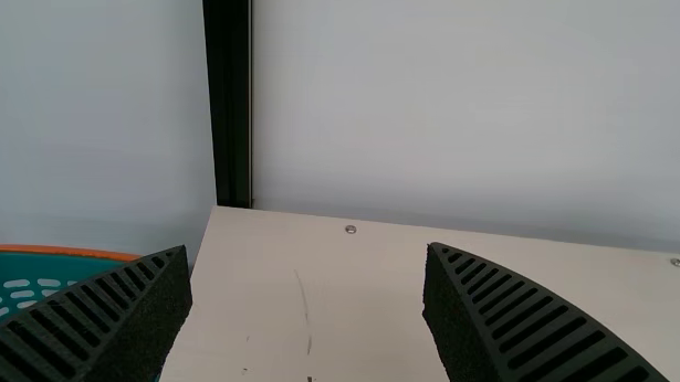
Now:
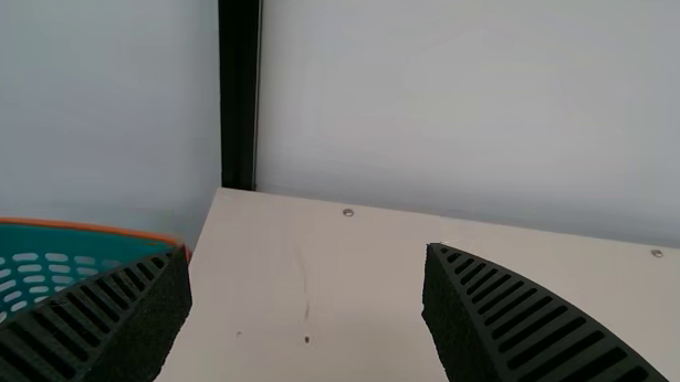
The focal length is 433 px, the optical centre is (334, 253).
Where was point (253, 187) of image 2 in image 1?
[250, 204]
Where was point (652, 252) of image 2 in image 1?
[671, 261]
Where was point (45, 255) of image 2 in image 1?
[37, 281]
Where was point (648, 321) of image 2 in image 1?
[667, 341]
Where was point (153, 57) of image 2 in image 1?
[137, 74]
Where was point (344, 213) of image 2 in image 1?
[346, 230]
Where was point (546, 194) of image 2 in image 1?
[558, 201]
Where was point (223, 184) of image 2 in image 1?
[219, 202]
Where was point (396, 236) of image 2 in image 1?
[401, 255]
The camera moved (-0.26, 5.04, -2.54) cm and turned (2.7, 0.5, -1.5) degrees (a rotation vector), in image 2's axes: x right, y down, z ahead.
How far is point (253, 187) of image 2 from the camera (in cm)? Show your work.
In image 1: (250, 204)
Lens distortion: small
Without the rotation = (250, 204) rotated by (-2.7, -0.5, 1.5) degrees = (247, 222)
Parallax in y = 222 - 187 = 35 px
Pixels from centre = 222 - 253 = -31 px
Depth = (focal length * move down - pixels from centre * move ahead) / parallax = (433 * 5.04 - (-31) * (-2.54)) / 35 = (2182.32 - 78.74) / 35 = 2103.58 / 35 = 60.1 cm
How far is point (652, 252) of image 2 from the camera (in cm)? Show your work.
In image 1: (671, 261)
Lens distortion: small
Without the rotation = (671, 261) rotated by (-2.7, -0.5, 1.5) degrees = (665, 290)
Parallax in y = 290 - 252 = 38 px
Pixels from centre = 290 - 253 = 37 px
Depth = (focal length * move down - pixels from centre * move ahead) / parallax = (433 * 5.04 - 37 * (-2.54)) / 38 = (2182.32 - (-93.98)) / 38 = 2276.3 / 38 = 59.9 cm
